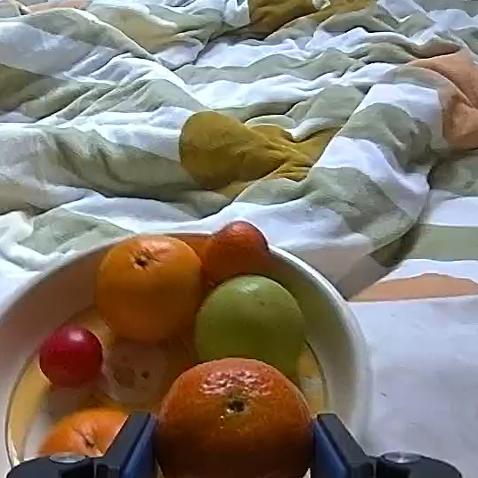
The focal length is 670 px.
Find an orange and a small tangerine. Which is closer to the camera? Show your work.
Orange: pixel (233, 435), depth ~ 12.3 cm
Small tangerine: pixel (237, 251), depth ~ 33.1 cm
Compare the depths: 12.3 < 33.1
Answer: orange
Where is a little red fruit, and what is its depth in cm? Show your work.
Position in the image: (70, 355)
Edge pixels: (60, 327), (80, 388)
Size in the image = sqrt((80 - 60)**2 + (388 - 327)**2) = 64 px
Physical size ~ 3.2 cm
Depth = focal length * physical size / size in the image = 670 * 3.2 / 64 = 33.5 cm
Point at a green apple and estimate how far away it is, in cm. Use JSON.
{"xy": [250, 325], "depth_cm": 29.8}
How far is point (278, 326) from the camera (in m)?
0.298
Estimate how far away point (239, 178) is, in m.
0.728
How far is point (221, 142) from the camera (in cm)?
73.6
